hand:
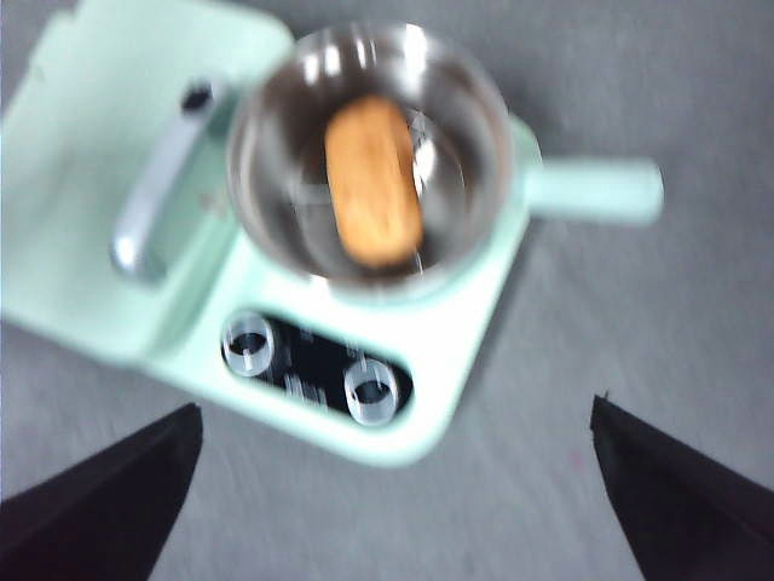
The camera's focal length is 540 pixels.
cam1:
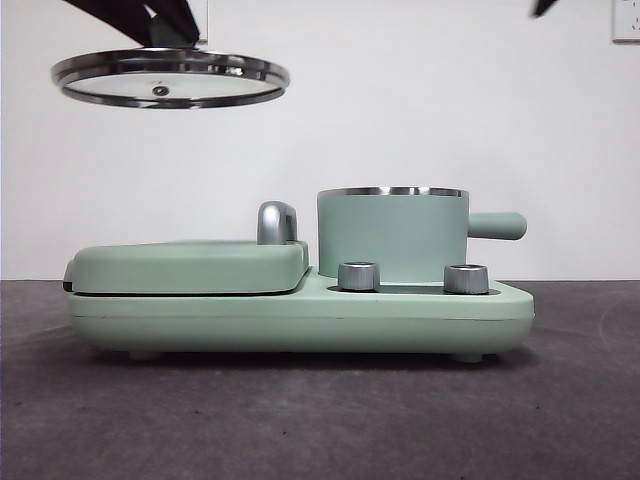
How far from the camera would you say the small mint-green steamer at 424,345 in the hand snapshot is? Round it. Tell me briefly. Depth: 36 cm.
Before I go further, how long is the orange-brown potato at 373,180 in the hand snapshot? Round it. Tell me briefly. 10 cm.
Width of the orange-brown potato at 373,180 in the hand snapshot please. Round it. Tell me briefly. Roughly 5 cm.
